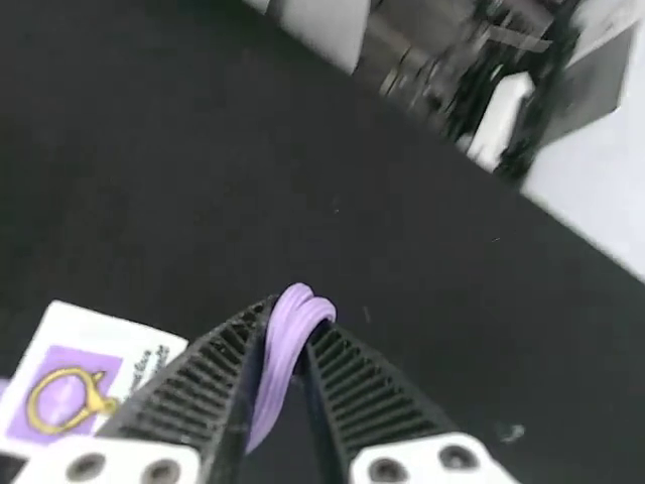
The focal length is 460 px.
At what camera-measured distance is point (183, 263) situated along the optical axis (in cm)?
28.5

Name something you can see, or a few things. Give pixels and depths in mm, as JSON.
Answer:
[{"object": "white tag", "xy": [86, 378], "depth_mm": 256}]

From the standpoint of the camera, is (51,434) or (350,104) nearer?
(51,434)

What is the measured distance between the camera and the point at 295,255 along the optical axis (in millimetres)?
308

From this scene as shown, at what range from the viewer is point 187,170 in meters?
0.300

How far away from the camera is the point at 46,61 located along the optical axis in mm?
294

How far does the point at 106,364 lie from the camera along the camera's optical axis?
0.261 metres

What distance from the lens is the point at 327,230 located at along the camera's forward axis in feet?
1.053

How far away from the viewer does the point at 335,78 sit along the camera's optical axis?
36.6 centimetres

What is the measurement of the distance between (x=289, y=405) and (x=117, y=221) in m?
0.158

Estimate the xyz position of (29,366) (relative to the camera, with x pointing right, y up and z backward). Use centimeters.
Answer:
(-15.7, -7.0, -25.1)

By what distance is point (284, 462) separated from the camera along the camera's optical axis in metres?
0.282

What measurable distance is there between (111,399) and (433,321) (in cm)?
21.6

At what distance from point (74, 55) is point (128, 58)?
33 millimetres

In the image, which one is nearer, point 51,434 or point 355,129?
point 51,434

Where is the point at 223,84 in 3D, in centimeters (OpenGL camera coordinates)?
(-6.6, 10.9, -32.4)

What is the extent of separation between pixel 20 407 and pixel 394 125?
31.4cm
